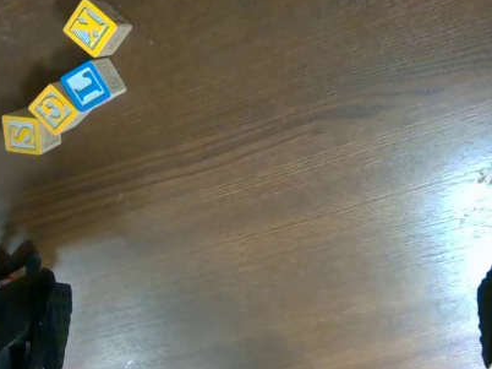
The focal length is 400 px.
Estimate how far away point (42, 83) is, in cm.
33.5
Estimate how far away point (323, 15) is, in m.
0.301
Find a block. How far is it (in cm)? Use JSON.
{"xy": [28, 137], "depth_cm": 31.7}
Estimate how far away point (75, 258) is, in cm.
38.4
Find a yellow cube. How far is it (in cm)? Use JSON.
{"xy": [53, 108], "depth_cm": 30.6}
